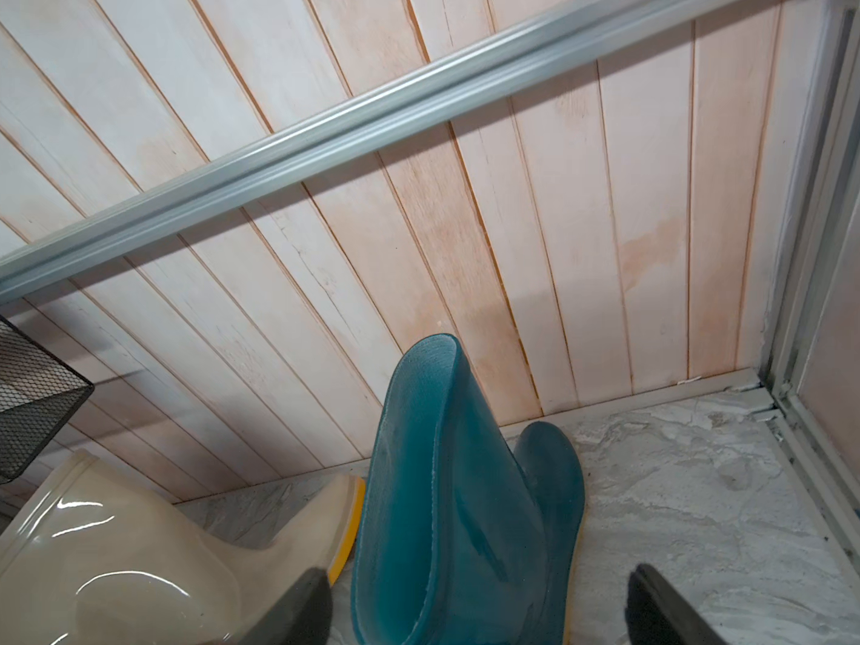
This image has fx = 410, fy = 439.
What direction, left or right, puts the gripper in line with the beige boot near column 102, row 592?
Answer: The beige boot near column 102, row 592? left.
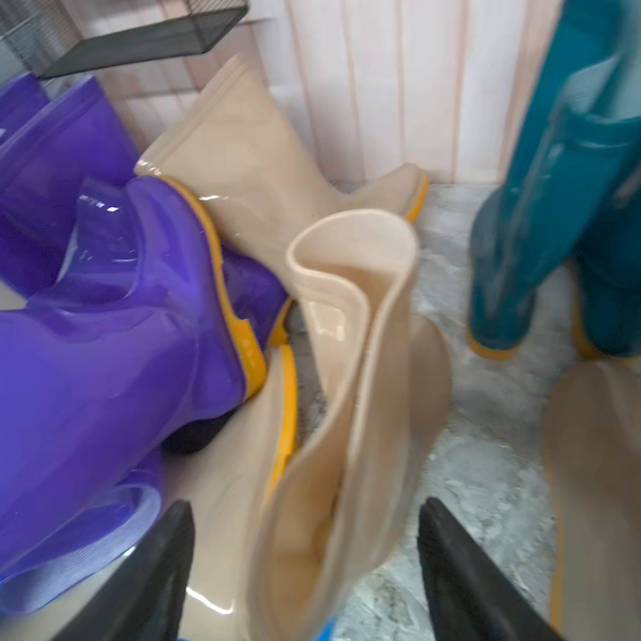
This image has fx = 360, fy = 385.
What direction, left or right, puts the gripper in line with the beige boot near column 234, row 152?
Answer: The beige boot near column 234, row 152? left.
